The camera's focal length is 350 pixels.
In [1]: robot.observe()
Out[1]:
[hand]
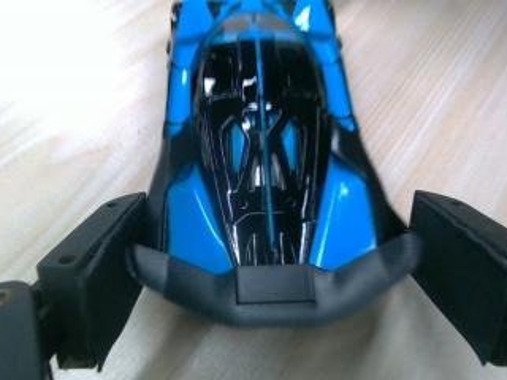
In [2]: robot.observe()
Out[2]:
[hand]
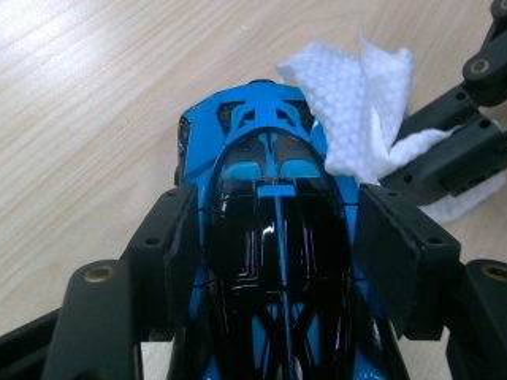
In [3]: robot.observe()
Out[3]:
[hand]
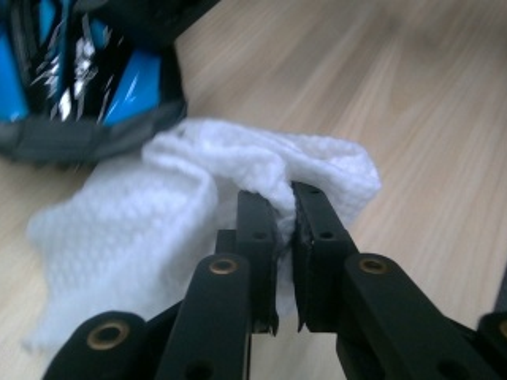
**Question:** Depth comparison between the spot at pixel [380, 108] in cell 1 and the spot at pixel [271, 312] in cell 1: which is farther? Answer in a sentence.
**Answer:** The spot at pixel [380, 108] in cell 1 is the farther one.

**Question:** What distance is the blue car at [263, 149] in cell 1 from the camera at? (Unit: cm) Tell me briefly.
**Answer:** I'd estimate 9.5 cm.

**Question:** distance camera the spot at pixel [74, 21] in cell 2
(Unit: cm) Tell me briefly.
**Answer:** Approximately 18.4 cm.

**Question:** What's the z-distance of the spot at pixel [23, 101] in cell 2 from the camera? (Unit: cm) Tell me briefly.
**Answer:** Somewhere near 16.0 cm.

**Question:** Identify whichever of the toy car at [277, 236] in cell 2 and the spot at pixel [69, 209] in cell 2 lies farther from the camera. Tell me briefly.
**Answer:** the spot at pixel [69, 209] in cell 2

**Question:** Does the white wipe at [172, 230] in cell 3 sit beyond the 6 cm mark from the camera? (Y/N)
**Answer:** Y

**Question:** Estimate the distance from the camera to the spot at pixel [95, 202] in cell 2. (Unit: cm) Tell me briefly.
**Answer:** Looks like 13.9 cm.

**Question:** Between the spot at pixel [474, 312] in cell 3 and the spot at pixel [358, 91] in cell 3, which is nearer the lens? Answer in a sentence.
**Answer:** The spot at pixel [474, 312] in cell 3 is nearer the lens.

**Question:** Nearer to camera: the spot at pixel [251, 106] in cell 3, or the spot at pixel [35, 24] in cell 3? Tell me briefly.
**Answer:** That would be the spot at pixel [35, 24] in cell 3.

